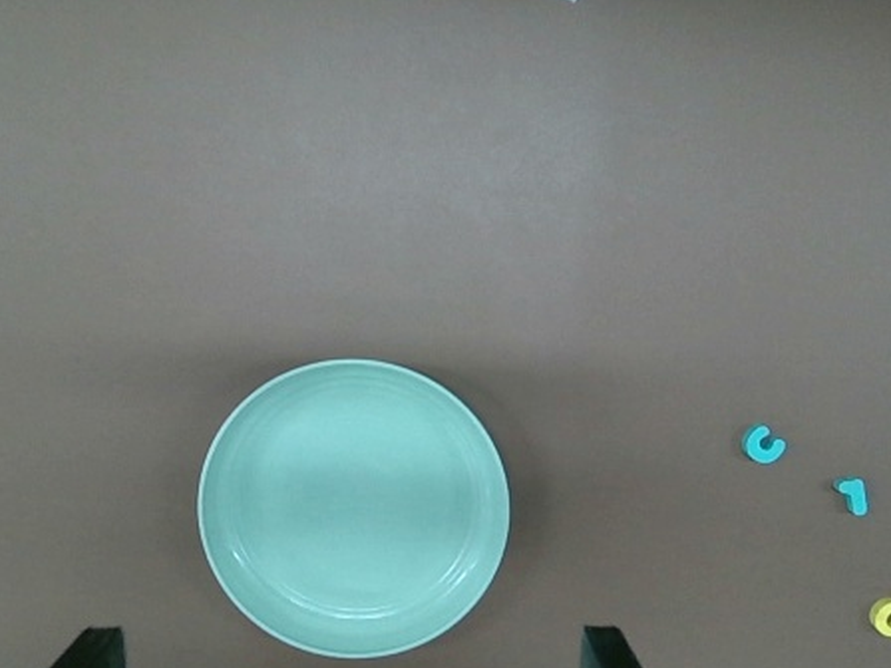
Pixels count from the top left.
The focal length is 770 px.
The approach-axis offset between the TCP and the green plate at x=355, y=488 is 34.2 cm.
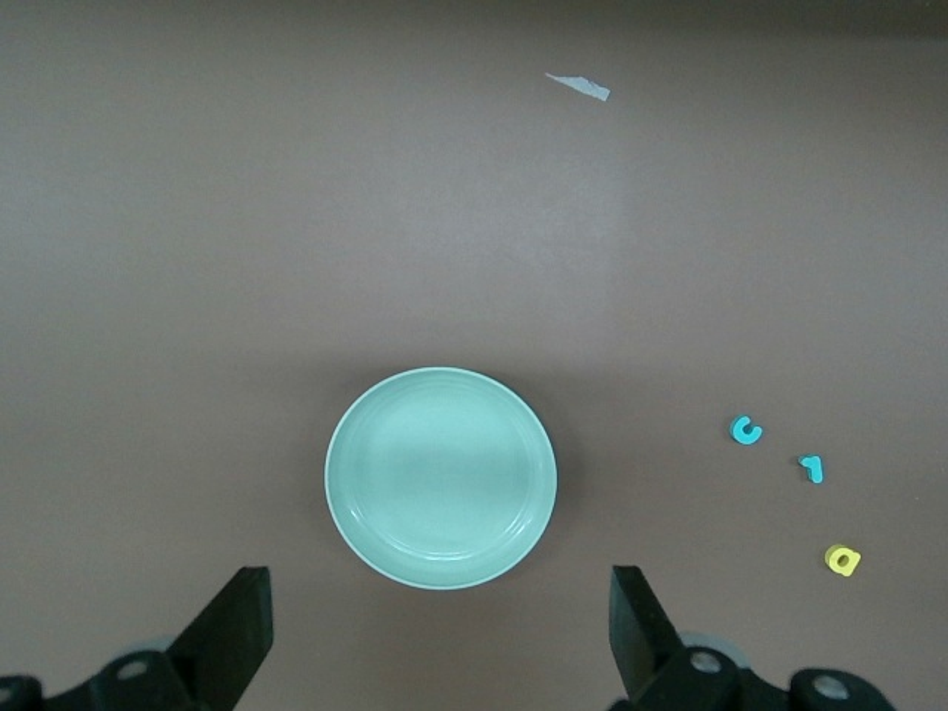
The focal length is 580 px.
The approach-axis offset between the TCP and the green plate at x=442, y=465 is 34.2 cm.
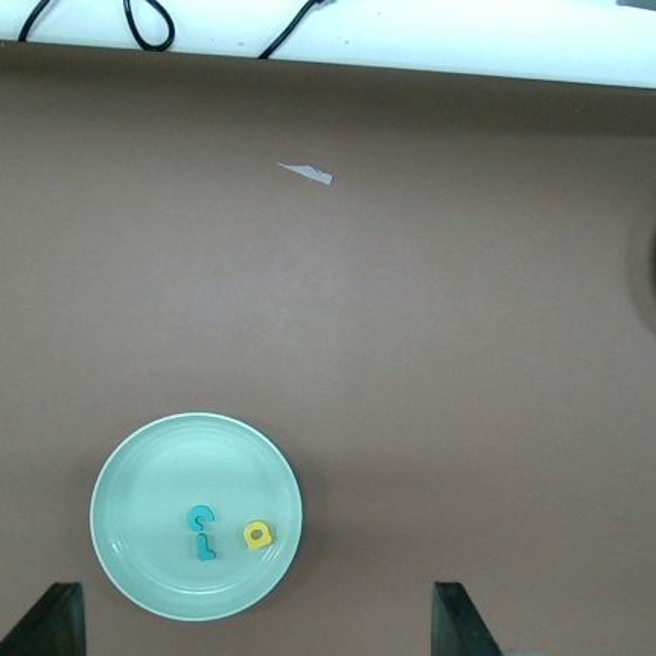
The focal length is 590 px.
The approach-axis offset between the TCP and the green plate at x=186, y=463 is 40.6 cm.
